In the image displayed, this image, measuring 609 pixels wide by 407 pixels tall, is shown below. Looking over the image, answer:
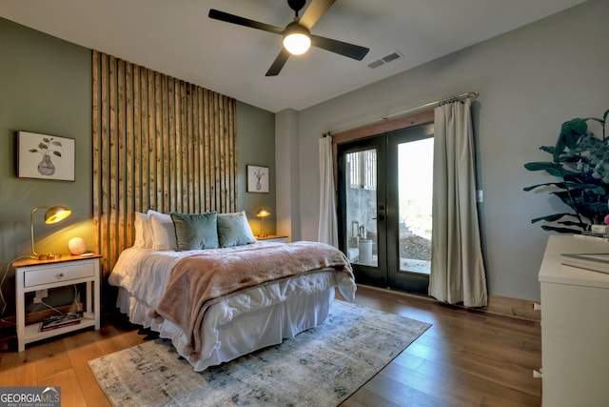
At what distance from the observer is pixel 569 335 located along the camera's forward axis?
2.74 ft

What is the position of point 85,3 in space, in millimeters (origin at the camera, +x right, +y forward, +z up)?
(-1834, 2271, 1671)

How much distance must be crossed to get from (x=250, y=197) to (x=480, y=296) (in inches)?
132

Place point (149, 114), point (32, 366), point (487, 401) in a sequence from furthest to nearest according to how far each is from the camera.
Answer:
point (149, 114) > point (32, 366) > point (487, 401)

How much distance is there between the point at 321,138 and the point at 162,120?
227 cm

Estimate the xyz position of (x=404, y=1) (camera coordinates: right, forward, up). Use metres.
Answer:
(0.85, 2.29, 1.70)

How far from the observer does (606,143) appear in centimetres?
197

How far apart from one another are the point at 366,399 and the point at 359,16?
297 centimetres

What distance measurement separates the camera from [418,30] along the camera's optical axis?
2.69 m

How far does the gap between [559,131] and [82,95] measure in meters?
4.72

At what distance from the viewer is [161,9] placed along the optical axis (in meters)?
2.32

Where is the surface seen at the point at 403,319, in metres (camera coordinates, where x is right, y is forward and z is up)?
(0.98, 2.68, -1.15)

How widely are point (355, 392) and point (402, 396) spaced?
274 millimetres

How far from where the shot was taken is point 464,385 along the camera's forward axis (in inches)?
66.4

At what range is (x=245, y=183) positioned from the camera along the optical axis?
441 cm

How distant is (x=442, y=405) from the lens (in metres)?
1.52

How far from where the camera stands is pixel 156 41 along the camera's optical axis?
2.77 metres

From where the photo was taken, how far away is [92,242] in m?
2.88

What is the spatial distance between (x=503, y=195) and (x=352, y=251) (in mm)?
2064

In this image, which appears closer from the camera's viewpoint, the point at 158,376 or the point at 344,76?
the point at 158,376

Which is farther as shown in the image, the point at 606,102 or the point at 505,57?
the point at 505,57

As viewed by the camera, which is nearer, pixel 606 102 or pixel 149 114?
pixel 606 102

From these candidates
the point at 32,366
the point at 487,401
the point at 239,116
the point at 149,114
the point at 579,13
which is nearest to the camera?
the point at 487,401
